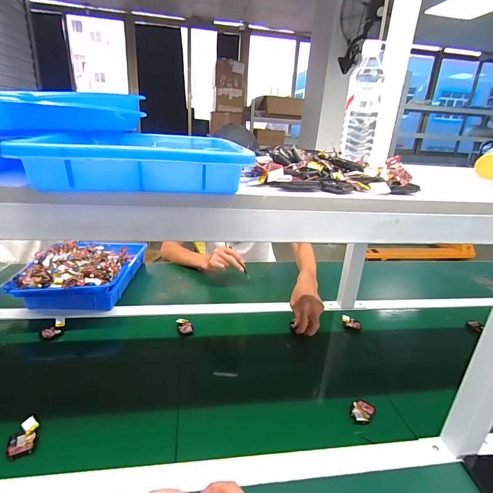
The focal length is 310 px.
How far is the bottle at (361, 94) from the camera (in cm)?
57.8
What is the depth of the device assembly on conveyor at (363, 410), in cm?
58.7
